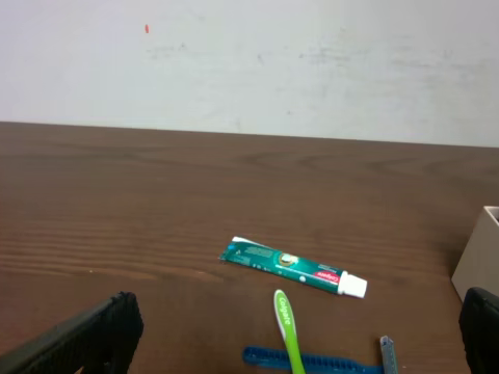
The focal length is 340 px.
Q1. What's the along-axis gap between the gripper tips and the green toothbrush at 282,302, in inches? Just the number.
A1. 5.5

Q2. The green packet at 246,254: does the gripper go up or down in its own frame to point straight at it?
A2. down

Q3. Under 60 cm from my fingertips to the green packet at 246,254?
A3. Yes

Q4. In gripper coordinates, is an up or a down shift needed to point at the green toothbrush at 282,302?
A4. down

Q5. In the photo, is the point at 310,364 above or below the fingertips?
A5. Below

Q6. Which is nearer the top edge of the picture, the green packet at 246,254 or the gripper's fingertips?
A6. The green packet at 246,254

